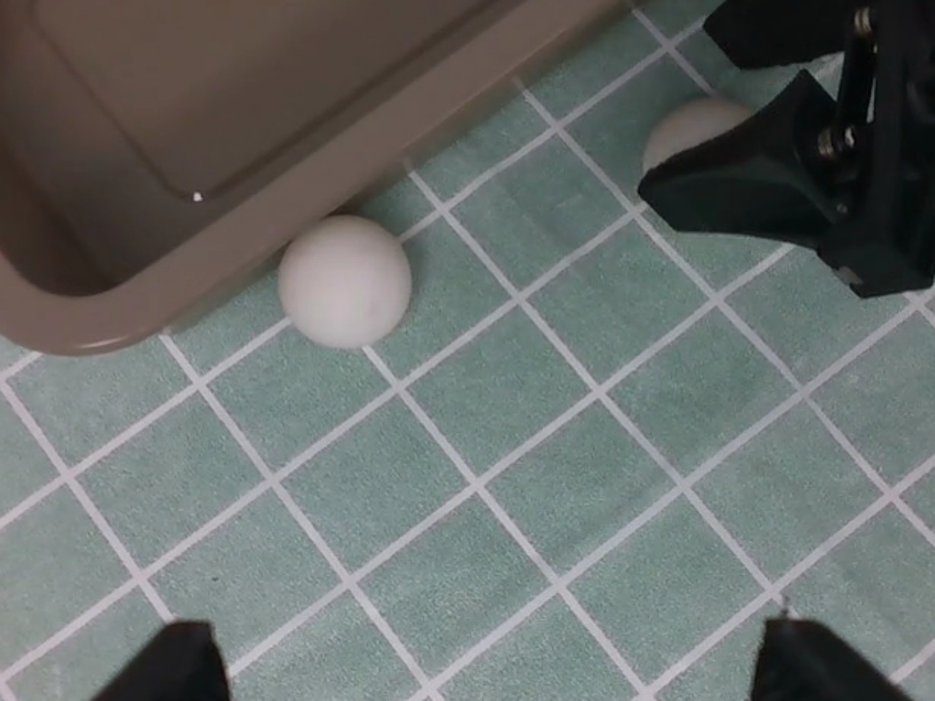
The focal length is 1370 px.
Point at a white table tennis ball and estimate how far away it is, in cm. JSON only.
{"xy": [683, 120], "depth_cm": 42.6}
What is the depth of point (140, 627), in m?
0.401
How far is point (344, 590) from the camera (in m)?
0.404
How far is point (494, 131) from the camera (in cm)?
45.2
